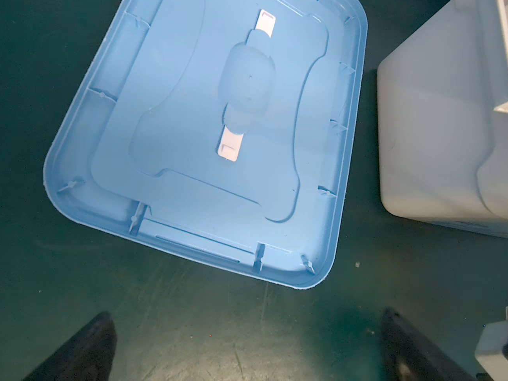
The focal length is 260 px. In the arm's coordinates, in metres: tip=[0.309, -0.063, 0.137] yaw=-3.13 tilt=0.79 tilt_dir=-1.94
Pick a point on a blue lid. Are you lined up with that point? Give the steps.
Blue lid: pixel (211, 115)
Where the gripper would land if lowered straight down: (185, 277)
Error right in the picture ≈ 0.016 m
Error up in the picture ≈ 0.127 m
Picture right, in the arm's axes = (cos(yaw), sin(yaw)) = (cos(-3.13), sin(-3.13)) = (-1.000, -0.012)
Picture up, in the arm's axes = (-sin(yaw), cos(yaw)) = (0.012, -1.000)
Move = error right * picture right + error up * picture up = 0.016 * (-1.000, -0.012) + 0.127 * (0.012, -1.000) = (-0.014, -0.127) m
New position = tip + move = (0.309, -0.063) + (-0.014, -0.127) = (0.295, -0.190) m
Length of the move = sqrt((-0.014)^2 + (-0.127)^2) = 0.128 m
Lined up (within 0.02 m)? 0.128 >= 0.02, so no
